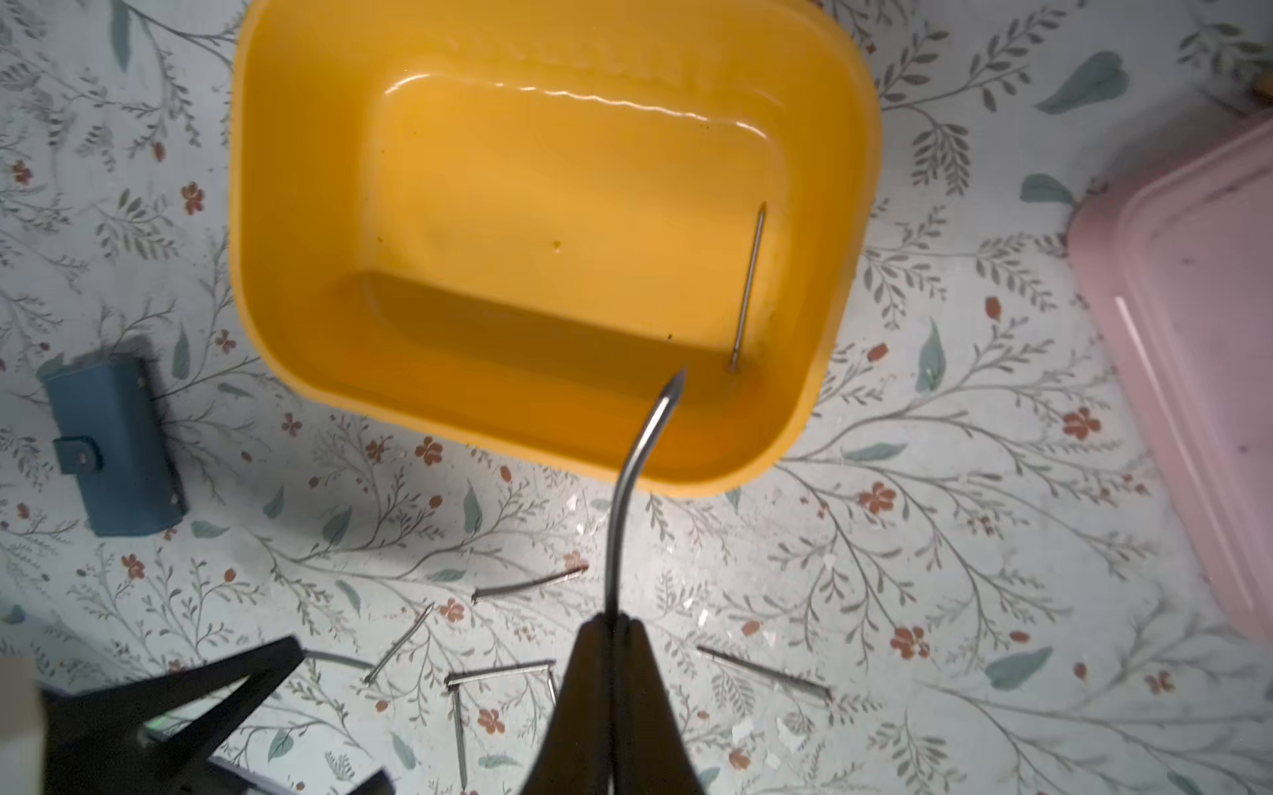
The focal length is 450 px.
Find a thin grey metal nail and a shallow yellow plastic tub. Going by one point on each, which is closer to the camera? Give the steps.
Thin grey metal nail: at (780, 677), depth: about 24.9 cm
Shallow yellow plastic tub: at (506, 172), depth: about 22.6 cm
Compare the depths: 22.6 < 24.9
Closer to the camera: shallow yellow plastic tub
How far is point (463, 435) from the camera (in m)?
0.185
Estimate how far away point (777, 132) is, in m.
0.200
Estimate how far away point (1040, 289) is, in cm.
19.9
